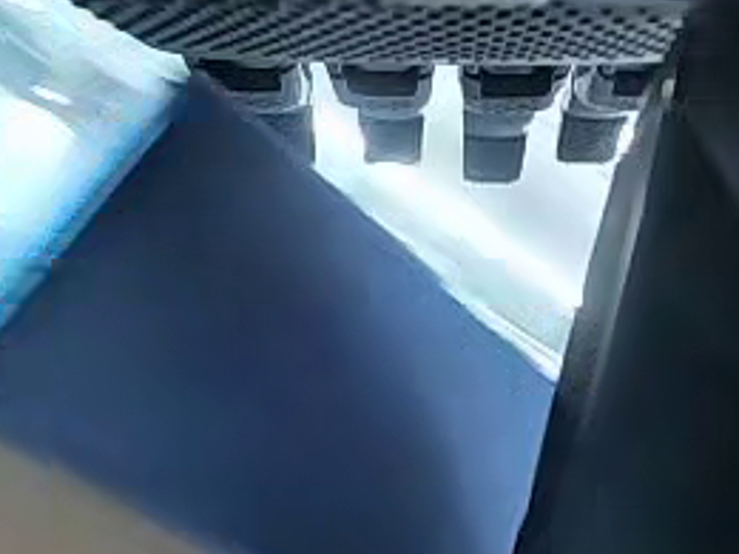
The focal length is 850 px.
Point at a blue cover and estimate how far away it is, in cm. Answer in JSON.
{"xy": [277, 376], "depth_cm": 8.5}
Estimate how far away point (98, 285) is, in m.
0.079
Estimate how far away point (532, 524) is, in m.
0.075
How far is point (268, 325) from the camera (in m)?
0.085
